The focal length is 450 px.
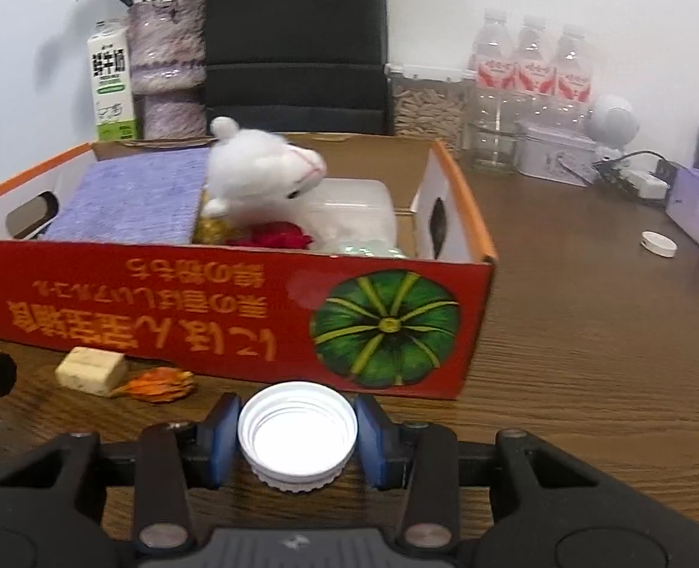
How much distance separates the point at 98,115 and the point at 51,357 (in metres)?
0.595

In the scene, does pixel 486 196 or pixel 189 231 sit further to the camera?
pixel 486 196

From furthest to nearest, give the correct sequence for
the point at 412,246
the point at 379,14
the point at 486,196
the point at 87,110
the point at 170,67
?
the point at 87,110
the point at 170,67
the point at 379,14
the point at 486,196
the point at 412,246

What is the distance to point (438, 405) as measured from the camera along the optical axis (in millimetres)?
199

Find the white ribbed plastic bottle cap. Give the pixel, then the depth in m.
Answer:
[298,434], 0.134 m

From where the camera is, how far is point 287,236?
251 millimetres

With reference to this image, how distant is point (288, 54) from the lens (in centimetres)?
55.3

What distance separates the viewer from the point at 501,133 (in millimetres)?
547

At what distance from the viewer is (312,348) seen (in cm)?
18.9

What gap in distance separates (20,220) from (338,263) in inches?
10.92

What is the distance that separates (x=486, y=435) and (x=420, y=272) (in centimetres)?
8.0

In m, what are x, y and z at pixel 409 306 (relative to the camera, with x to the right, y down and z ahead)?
(0.023, 0.009, 0.173)

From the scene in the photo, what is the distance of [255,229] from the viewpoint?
0.827 ft

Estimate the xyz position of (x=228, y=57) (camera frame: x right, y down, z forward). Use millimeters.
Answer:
(-164, -324, 565)

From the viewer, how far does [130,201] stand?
0.854 feet

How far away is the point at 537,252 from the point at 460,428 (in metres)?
0.213

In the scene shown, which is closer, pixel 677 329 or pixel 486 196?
pixel 677 329

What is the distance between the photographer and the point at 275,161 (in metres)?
0.219
